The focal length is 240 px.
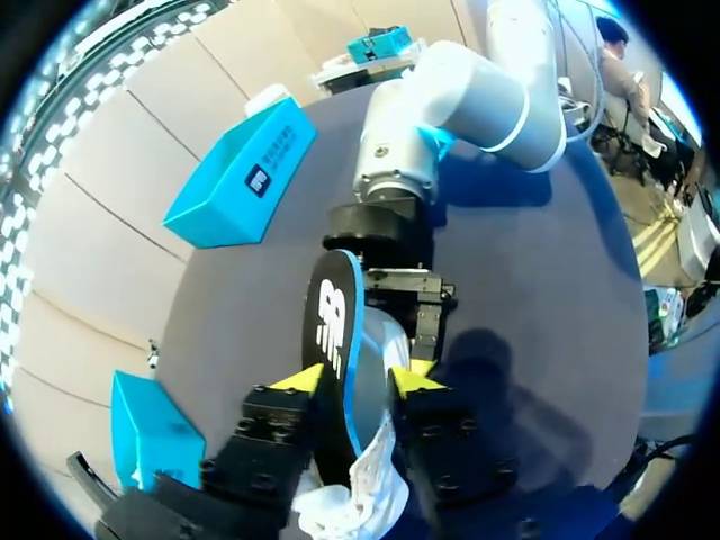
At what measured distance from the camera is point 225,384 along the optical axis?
327mm

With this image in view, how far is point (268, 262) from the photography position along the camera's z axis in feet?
1.32

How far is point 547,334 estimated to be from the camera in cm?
18.9

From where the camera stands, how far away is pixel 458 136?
19.6 cm

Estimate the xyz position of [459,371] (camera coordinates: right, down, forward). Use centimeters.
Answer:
(10.4, 10.0, 21.6)

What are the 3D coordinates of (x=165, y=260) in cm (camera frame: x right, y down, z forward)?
(-164.2, -12.7, 154.1)

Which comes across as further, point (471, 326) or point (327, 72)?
point (327, 72)

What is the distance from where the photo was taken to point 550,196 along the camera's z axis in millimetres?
244

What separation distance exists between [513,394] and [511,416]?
0.080ft

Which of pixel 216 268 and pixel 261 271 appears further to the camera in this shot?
pixel 216 268

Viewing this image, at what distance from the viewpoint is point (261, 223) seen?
1.428 ft

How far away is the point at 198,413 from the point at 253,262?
32.5 cm

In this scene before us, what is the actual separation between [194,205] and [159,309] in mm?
1676

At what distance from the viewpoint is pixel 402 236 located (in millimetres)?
173

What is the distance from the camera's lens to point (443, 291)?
0.634ft

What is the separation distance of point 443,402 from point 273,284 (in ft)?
1.12

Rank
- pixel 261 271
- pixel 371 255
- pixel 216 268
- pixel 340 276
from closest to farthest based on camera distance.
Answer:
pixel 340 276 < pixel 371 255 < pixel 261 271 < pixel 216 268

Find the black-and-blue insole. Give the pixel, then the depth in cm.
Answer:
(332,326), 12.9 cm
